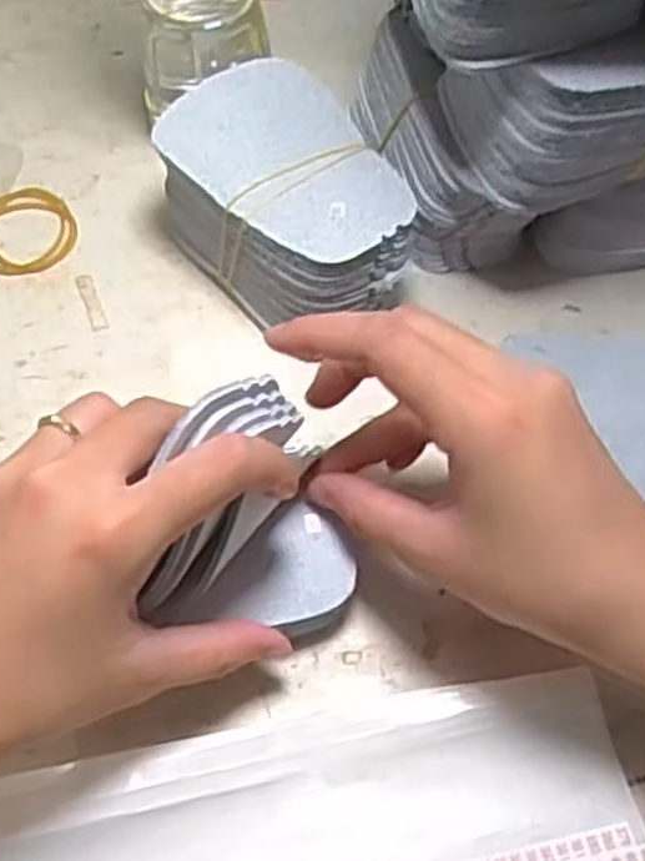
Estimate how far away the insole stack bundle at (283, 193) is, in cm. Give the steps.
Opposite edges: (196, 85), (378, 308)
True size ≈ 11.6 cm
Size in pixels = √((378 - 196)² + (308 - 85)²) = 288 px
Focal length ≈ 960 px
Depth = focal length · true size / size in pixels = 960 · 11.6 / 288 = 38.7 cm
